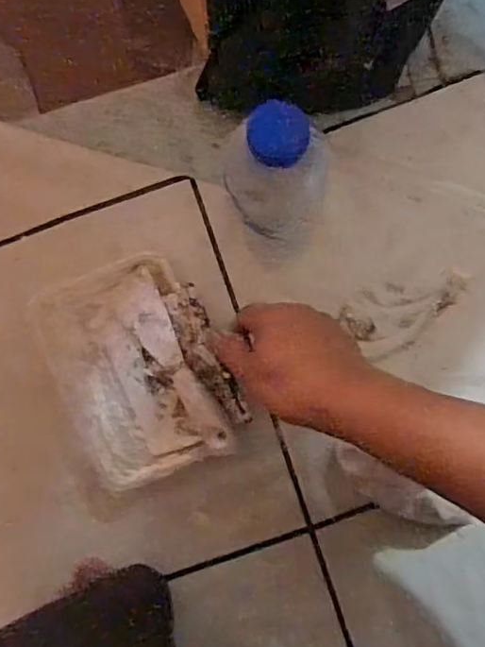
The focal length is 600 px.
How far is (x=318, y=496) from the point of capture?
508 mm

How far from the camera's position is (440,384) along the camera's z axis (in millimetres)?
498

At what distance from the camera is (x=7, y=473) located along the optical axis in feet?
1.702

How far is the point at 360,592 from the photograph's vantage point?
1.650 ft

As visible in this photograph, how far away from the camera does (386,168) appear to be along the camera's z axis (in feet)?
1.670

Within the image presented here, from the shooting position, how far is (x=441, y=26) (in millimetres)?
509

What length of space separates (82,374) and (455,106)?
1.273 ft

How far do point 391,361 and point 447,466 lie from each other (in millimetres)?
188

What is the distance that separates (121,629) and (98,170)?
0.369 metres

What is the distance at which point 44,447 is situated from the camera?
51.6 centimetres

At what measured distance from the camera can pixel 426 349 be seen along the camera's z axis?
50.1 centimetres

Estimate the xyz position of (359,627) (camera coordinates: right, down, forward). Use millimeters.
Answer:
(98, 248, 500)

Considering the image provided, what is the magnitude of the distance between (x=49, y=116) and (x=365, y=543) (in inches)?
18.12

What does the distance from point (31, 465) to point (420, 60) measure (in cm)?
48.6

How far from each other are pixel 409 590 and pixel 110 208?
405 mm

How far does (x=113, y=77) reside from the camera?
531mm

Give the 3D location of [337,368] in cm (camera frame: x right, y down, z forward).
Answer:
(5.7, 2.6, 35.6)

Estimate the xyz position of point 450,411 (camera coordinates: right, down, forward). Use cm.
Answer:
(11.7, 4.8, 33.2)
